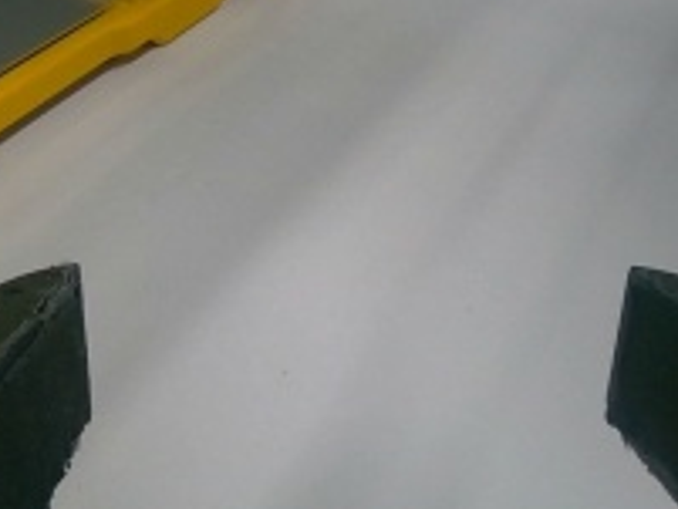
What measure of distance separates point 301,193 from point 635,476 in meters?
0.159

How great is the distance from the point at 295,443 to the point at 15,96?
184mm

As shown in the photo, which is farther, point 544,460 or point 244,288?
point 244,288

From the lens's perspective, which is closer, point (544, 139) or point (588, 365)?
point (588, 365)

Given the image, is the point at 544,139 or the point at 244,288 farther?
the point at 544,139

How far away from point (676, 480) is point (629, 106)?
1.098 ft

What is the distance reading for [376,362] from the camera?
9.77 inches

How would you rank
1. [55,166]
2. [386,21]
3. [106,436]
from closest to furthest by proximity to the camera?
[106,436] < [55,166] < [386,21]

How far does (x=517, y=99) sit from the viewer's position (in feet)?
1.209

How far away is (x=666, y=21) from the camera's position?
17.35 inches

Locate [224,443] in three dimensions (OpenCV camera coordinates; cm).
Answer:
(-3.5, 5.8, 22.0)

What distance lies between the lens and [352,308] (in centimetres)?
26.3

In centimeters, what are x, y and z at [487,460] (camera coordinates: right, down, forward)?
(4.5, 6.3, 22.8)

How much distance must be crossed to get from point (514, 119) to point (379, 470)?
20.0 centimetres

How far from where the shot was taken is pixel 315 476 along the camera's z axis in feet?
0.710

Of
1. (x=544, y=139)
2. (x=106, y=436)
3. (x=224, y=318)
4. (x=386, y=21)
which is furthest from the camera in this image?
(x=386, y=21)

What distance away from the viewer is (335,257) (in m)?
0.280

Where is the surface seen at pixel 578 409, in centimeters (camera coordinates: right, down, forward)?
(7.8, 5.1, 24.6)

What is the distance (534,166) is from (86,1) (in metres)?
0.213

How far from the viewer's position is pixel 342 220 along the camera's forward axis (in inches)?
11.56

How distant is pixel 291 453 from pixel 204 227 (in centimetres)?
10.1

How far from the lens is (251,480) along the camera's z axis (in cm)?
21.3

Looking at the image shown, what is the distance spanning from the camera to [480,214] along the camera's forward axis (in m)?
0.307
